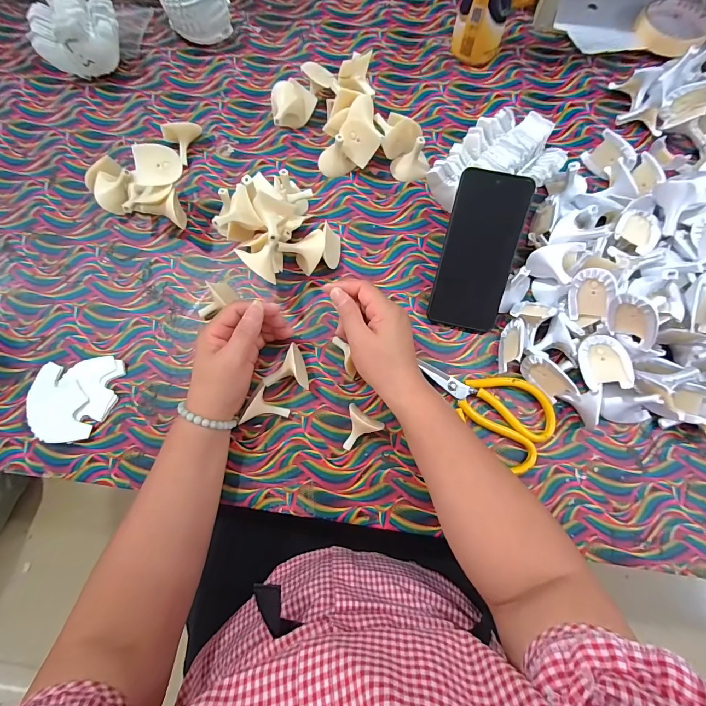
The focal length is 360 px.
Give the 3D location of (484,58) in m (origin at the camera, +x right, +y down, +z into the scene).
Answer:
(0.183, -0.411, 0.506)

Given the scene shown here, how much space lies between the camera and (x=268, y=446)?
1.321 feet

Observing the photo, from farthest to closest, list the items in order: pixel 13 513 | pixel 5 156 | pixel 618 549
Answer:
pixel 13 513, pixel 5 156, pixel 618 549

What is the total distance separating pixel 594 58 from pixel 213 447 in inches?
28.40

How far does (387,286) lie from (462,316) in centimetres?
9.6

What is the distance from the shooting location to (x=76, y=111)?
1.717 ft

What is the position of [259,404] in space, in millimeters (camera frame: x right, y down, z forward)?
(-99, 54, 384)

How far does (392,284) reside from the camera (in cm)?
44.5

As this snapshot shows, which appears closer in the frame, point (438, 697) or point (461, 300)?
point (438, 697)

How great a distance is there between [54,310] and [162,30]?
0.454m

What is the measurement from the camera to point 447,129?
0.497 metres

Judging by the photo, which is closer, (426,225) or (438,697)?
(438,697)

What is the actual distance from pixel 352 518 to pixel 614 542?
0.270 metres

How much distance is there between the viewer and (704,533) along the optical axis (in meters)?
0.373

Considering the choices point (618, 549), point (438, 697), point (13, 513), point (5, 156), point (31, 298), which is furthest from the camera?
point (13, 513)

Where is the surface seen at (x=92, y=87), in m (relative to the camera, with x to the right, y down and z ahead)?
(-0.380, -0.388, 0.531)

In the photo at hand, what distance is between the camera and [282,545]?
0.494 m

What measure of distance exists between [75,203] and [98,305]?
6.11 inches

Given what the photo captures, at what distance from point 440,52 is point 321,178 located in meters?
0.268

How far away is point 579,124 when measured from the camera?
0.491 m

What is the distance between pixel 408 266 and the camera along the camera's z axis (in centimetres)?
45.1

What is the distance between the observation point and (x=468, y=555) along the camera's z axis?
0.335 meters

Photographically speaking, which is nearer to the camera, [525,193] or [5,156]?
[525,193]
